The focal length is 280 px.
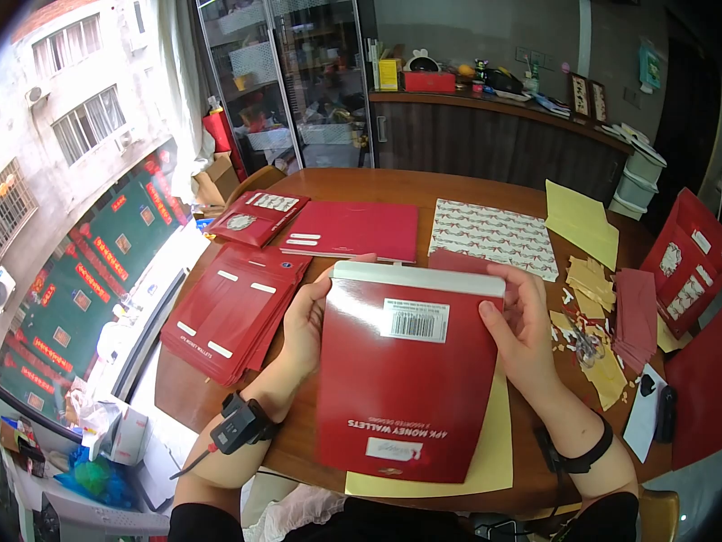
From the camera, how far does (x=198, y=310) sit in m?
0.44

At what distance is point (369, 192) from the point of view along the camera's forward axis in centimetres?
66.4

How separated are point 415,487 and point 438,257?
35.6cm

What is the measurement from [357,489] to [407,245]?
41.2 centimetres

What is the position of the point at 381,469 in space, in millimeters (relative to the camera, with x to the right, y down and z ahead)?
(25, 234, 267)

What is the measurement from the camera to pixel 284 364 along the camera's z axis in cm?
28.4

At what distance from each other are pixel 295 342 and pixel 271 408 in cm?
8.6

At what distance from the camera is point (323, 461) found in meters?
0.28

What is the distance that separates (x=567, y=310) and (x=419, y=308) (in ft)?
1.06

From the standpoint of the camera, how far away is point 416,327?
11.13 inches

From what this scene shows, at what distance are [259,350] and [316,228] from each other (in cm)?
27.9

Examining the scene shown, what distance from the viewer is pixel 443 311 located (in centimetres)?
28.3

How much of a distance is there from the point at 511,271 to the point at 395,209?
37.3 cm

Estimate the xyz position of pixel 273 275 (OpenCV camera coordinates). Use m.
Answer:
(-0.159, 0.007, 0.485)

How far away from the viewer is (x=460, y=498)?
23.6cm

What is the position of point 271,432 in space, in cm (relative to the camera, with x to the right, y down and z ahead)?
(-10.5, 18.9, 27.4)

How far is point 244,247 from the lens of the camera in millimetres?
553

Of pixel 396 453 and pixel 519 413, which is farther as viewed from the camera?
pixel 519 413

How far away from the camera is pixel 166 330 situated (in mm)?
418
